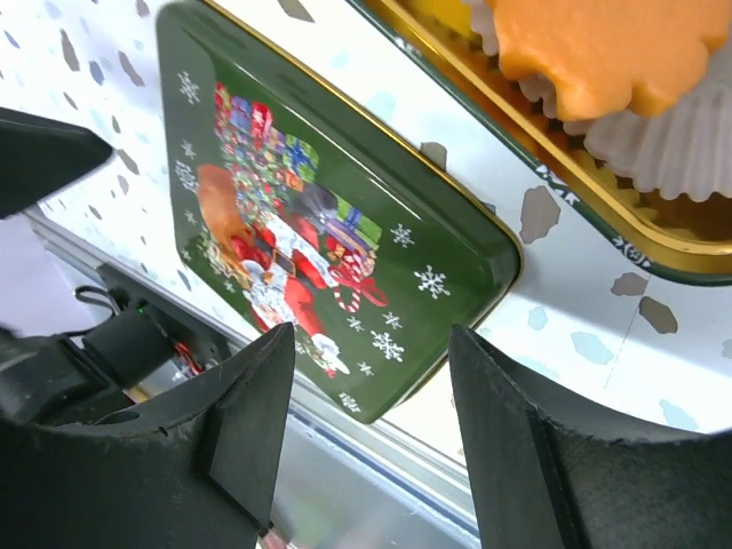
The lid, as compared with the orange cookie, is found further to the left in the image.
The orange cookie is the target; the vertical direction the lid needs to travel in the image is up.
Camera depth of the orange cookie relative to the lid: closer.
